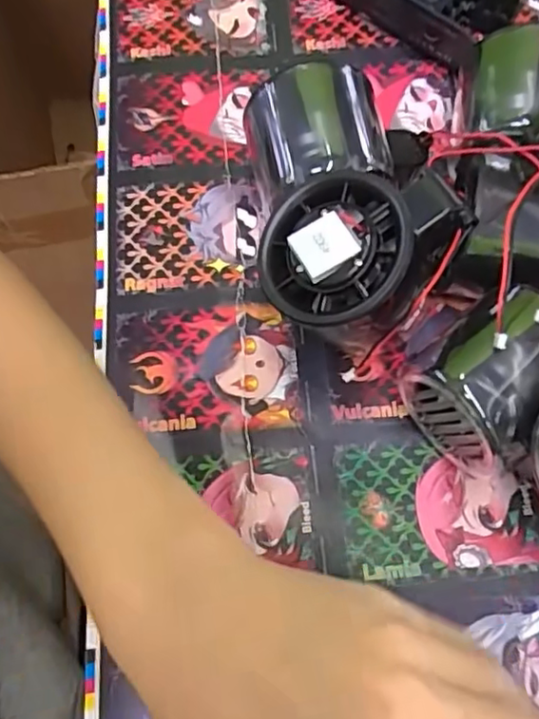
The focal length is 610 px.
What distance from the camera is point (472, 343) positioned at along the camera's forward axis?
0.23 meters

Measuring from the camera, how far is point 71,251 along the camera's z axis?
2.189 ft

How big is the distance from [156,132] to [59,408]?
0.509ft

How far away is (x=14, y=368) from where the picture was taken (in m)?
0.24

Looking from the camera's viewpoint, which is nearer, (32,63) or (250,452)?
(250,452)

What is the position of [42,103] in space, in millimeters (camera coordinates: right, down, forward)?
(-434, -490, 1208)

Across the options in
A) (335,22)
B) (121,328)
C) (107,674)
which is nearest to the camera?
(107,674)

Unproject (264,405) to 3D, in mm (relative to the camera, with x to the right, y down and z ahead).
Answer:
(-2, 20, 260)

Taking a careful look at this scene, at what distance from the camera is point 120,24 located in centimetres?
33.2

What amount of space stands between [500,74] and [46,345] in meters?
0.23

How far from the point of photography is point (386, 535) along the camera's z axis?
24.0cm

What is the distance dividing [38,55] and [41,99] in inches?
3.32

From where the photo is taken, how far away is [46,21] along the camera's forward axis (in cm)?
108.5

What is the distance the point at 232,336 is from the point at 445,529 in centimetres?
12.1

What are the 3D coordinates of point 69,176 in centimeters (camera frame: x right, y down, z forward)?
(-18.1, -16.6, 57.0)

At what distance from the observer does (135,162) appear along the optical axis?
303 millimetres

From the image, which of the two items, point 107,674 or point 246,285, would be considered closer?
point 107,674

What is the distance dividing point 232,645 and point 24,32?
1.21m

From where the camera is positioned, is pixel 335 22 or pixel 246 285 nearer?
pixel 246 285

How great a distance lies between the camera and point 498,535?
0.24m

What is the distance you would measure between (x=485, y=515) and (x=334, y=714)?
0.399 ft

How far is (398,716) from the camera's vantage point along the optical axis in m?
0.15

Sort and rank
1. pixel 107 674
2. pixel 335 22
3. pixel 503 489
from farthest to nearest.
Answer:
pixel 335 22
pixel 503 489
pixel 107 674
